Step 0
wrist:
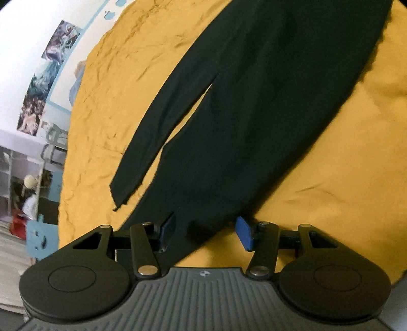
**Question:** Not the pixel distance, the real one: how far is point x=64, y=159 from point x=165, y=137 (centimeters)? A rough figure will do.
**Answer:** Just about 188 cm.

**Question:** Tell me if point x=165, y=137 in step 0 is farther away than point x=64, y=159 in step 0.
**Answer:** no

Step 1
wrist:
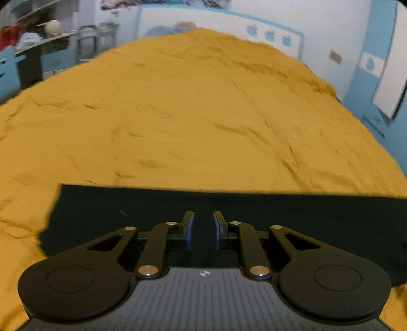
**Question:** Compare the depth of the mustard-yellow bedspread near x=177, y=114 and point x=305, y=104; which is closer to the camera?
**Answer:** The mustard-yellow bedspread near x=177, y=114, it seems.

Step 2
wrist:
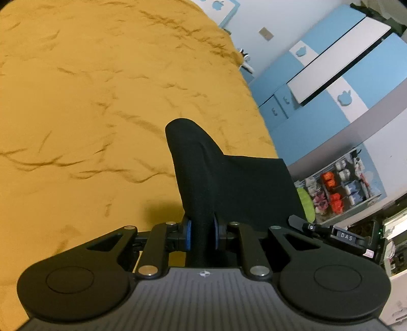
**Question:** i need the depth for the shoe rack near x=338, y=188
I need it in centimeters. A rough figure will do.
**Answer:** Somewhere near 139 cm.

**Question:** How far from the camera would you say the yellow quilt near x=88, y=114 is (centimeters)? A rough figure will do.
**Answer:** Roughly 32 cm from the viewpoint.

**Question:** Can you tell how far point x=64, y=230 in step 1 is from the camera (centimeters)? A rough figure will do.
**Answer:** Roughly 19 cm from the viewpoint.

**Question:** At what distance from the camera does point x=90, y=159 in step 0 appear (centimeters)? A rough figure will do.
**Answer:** I'd estimate 59 cm.

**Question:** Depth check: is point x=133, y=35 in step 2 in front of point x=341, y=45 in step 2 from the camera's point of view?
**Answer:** yes

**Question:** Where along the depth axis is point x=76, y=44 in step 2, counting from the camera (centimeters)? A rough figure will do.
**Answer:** Approximately 39 cm.

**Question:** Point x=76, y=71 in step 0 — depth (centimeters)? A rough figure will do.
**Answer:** 135 cm, roughly.

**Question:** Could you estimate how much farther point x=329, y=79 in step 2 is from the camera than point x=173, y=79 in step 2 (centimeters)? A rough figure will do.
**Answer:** I'd say 70 cm.

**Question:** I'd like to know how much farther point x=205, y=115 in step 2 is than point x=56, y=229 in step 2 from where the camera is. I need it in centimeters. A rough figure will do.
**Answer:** 38 cm farther.

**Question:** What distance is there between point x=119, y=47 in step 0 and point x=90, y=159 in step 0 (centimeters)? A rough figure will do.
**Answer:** Estimated: 91 cm.

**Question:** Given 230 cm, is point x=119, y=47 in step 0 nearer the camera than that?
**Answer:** yes

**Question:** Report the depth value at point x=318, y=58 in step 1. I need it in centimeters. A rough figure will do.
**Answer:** I'd say 150 cm.

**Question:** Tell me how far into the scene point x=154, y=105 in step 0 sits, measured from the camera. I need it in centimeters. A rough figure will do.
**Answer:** Close to 36 cm.

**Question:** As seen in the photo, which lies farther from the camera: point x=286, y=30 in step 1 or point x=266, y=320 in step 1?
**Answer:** My answer is point x=286, y=30 in step 1.

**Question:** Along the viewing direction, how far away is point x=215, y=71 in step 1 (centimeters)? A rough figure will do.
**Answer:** Close to 86 cm.

